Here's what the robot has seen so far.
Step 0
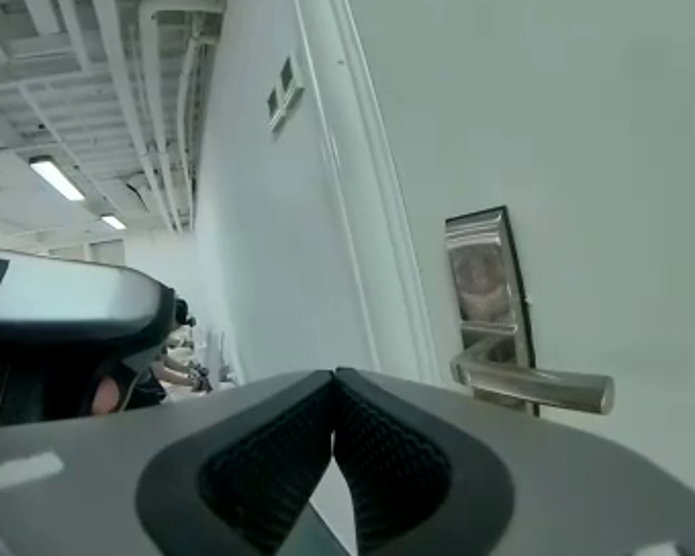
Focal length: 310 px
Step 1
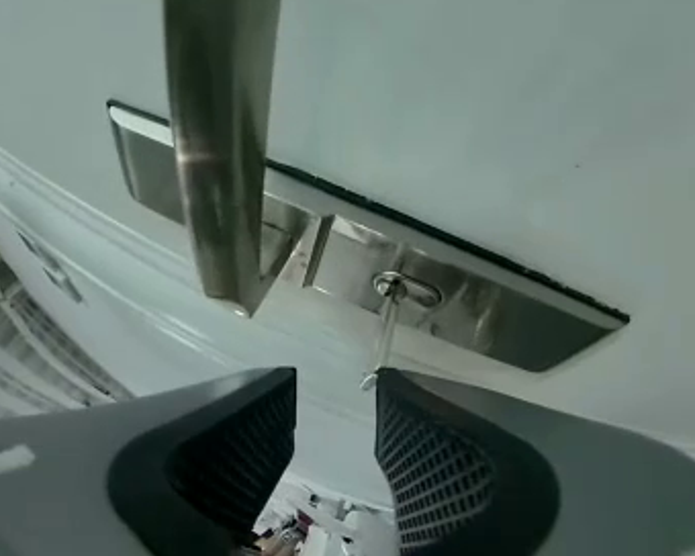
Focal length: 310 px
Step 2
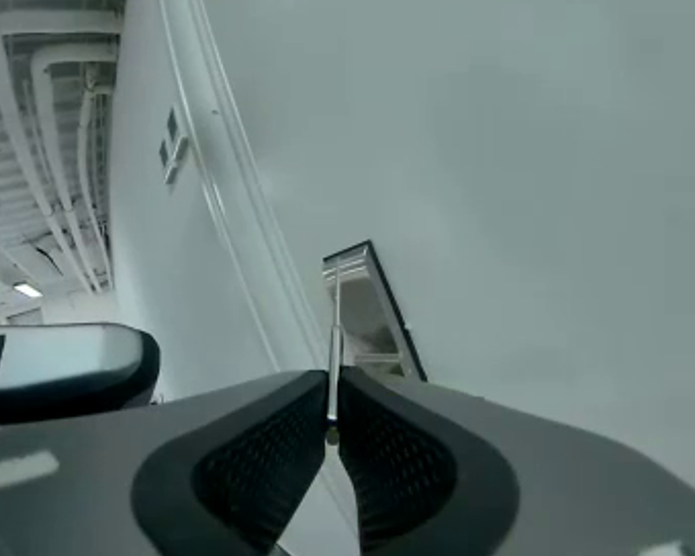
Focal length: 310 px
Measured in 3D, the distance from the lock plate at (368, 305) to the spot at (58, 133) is 73.9in.
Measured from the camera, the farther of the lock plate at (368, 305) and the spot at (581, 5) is the lock plate at (368, 305).
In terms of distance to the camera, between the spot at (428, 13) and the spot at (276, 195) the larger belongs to the spot at (276, 195).
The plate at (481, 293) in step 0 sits 10.9in from the camera.
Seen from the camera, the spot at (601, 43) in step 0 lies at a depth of 5.2in.
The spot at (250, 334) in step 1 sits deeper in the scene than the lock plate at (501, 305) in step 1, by 4.7in.
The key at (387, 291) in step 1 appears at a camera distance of 6.5in.
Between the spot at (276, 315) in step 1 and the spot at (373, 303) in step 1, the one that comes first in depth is the spot at (373, 303) in step 1.
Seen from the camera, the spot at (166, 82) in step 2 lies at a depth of 19.5in.
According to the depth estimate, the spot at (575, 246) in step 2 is 6.1in from the camera.
